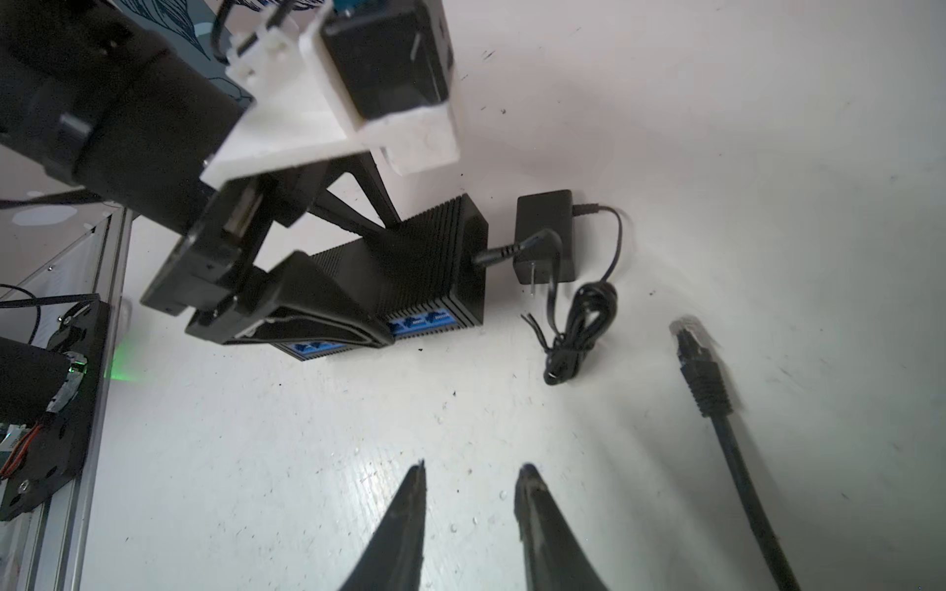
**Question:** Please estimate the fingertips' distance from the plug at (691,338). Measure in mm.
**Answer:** ~130 mm.

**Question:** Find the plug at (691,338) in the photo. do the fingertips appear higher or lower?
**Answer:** Lower.

